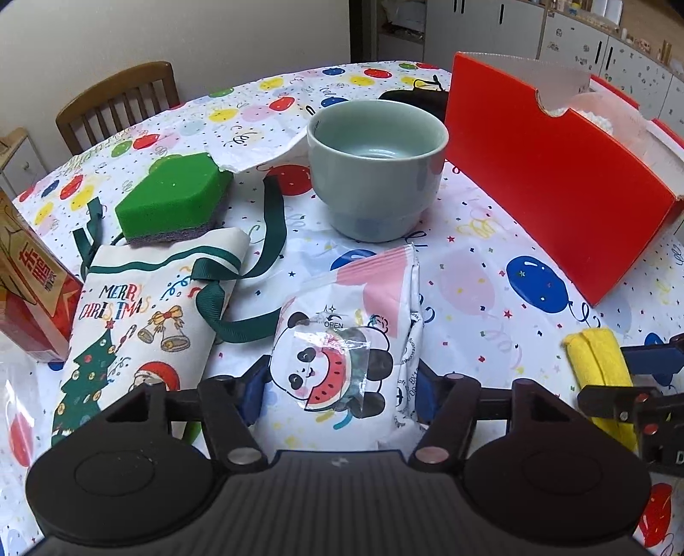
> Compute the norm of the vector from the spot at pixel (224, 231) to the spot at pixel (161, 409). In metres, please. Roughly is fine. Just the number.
0.14
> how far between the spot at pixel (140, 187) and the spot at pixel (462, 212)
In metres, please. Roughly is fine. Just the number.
0.24
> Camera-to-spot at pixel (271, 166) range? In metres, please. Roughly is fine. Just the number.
0.27
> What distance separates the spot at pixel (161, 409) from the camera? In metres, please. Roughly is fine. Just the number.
0.07
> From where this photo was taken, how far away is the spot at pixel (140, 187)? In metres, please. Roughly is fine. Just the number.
0.19
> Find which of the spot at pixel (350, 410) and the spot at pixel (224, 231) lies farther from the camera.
spot at pixel (224, 231)
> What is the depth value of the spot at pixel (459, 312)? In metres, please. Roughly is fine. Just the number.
0.18
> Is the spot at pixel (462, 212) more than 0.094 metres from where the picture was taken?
Yes
